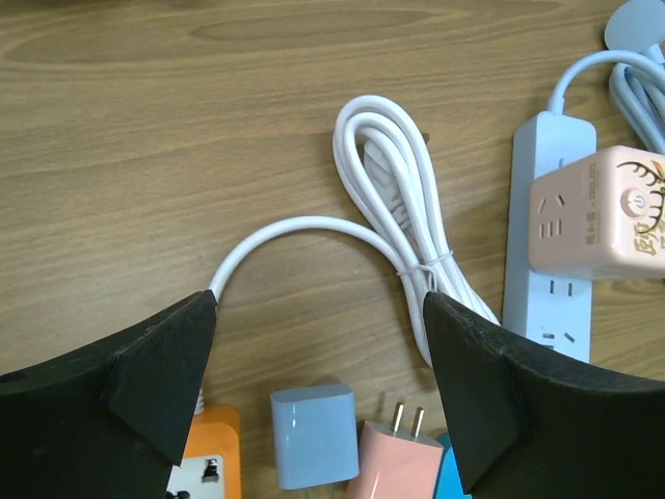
Question: Which would a vertical shutter slit moving right-to-left across the frame expose last, the blue block at (313, 416) or the pale blue power strip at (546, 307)?
[a] the pale blue power strip
[b] the blue block
Answer: [b]

Question: Someone named the side of the blue block at (313, 416) that the pale blue power strip is on and got it right. Which side did they name, right or left?
[a] right
[b] left
Answer: [a]

Question: If you cropped rows off the bottom of the photo one at a time, which of the pale blue power strip or the blue block at (313, 416) would disappear first?
[a] the blue block
[b] the pale blue power strip
Answer: [a]

